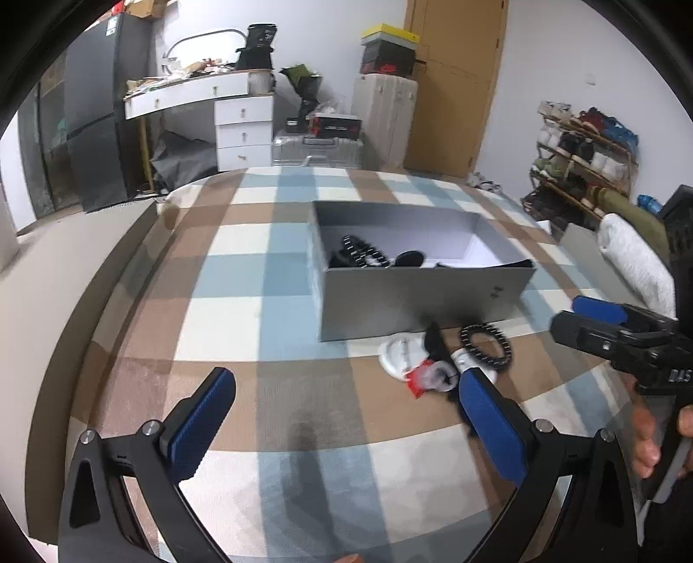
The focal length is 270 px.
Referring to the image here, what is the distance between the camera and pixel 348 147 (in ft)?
4.04

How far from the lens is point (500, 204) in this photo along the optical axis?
51.4cm

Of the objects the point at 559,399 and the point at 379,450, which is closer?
the point at 379,450

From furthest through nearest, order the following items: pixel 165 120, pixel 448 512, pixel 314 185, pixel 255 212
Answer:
pixel 165 120, pixel 314 185, pixel 255 212, pixel 448 512

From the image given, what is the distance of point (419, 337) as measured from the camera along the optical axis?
20.5 centimetres

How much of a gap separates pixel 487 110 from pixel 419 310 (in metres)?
2.55

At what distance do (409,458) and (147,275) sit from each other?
281 millimetres

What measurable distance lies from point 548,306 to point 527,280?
112 millimetres

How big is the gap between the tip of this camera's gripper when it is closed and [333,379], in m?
0.05

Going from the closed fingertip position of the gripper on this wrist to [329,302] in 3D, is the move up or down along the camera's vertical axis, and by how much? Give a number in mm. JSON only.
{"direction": "up", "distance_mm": 31}

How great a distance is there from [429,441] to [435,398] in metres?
0.03

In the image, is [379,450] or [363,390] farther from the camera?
[363,390]

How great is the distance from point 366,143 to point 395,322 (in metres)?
1.54

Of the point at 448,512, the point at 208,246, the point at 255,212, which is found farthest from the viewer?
the point at 255,212

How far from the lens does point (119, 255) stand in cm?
17.9

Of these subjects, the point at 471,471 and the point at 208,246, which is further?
the point at 208,246

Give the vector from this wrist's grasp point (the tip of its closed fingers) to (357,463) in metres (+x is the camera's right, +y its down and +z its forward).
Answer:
(0.006, 0.061, 0.001)

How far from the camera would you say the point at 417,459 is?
0.441 ft

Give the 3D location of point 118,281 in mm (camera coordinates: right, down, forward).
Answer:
(-209, -13, 177)

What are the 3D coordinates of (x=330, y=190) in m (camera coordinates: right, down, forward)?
(-0.026, -0.169, 0.405)

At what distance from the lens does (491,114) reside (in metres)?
1.71

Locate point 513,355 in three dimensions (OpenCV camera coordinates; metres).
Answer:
(0.149, 0.053, 0.202)

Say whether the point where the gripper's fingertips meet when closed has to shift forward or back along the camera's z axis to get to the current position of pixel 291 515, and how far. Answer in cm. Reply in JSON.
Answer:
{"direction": "back", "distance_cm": 2.7}

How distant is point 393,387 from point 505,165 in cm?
231.7

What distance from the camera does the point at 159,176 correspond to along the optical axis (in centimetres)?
131.4

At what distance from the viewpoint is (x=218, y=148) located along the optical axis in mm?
1302

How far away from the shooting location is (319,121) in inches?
44.70
